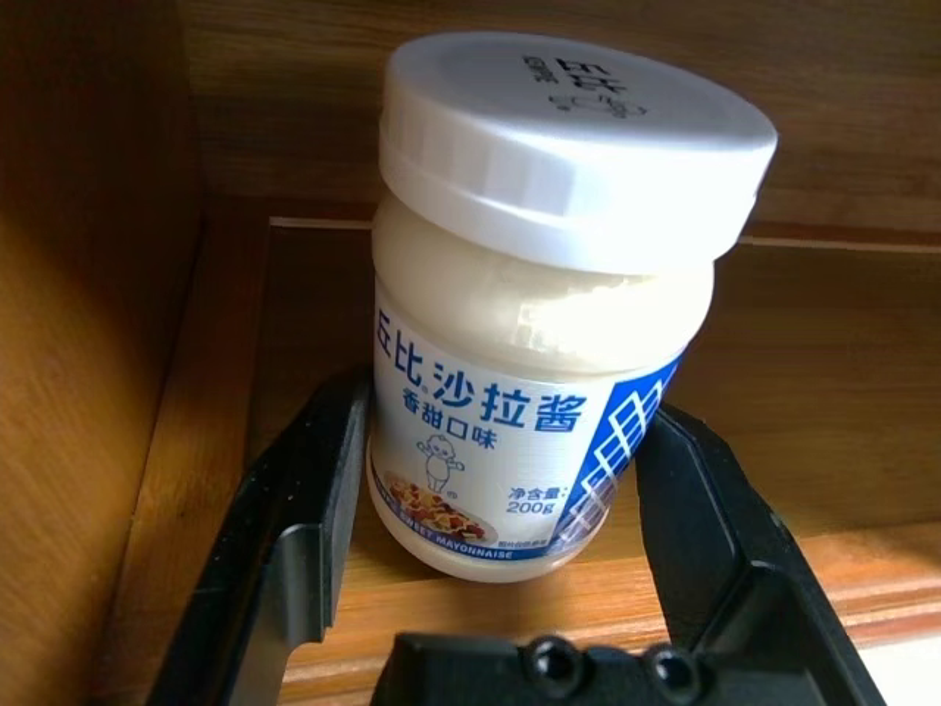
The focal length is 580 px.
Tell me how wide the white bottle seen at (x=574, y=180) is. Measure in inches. 1.8
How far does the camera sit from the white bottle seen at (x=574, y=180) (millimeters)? 60
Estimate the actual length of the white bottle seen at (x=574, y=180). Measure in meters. 0.093
